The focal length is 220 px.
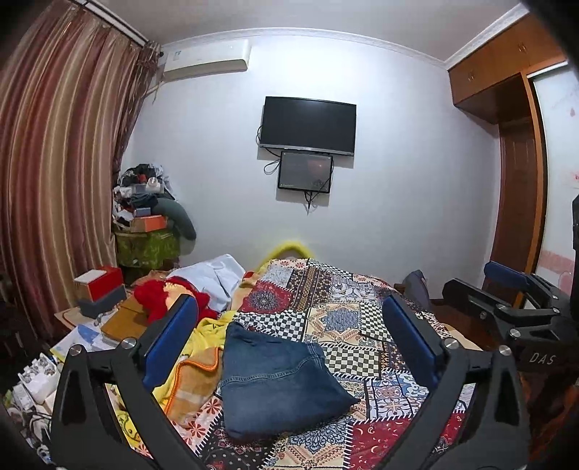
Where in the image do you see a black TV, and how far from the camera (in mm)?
(308, 125), 1576 mm

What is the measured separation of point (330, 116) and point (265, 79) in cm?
66.5

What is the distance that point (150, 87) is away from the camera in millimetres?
1582

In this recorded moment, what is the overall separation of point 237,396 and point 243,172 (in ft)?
5.362

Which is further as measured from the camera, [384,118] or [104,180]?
[384,118]

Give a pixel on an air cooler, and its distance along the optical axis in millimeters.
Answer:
(206, 60), 1417 millimeters

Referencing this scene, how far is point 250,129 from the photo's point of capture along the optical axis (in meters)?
1.658

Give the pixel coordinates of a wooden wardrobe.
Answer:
(507, 109)

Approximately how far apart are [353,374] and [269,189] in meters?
1.506

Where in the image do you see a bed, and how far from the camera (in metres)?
[362, 325], 0.615 metres

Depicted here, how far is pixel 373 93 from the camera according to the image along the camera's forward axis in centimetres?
154.4

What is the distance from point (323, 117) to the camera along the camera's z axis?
1559mm

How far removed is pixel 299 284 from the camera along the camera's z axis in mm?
923

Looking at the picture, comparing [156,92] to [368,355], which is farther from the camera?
[156,92]

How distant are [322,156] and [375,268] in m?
1.038

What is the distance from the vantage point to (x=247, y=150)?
169.2 cm

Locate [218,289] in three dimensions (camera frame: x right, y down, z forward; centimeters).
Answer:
(-33.3, 26.2, 97.5)

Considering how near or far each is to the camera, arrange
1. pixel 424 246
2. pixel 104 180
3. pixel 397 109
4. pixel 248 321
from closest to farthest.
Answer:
1. pixel 248 321
2. pixel 104 180
3. pixel 397 109
4. pixel 424 246

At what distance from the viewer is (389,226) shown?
1.748m

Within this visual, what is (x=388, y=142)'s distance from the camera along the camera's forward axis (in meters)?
1.620

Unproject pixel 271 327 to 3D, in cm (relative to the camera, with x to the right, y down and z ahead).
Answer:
(-5.4, 28.5, 63.2)
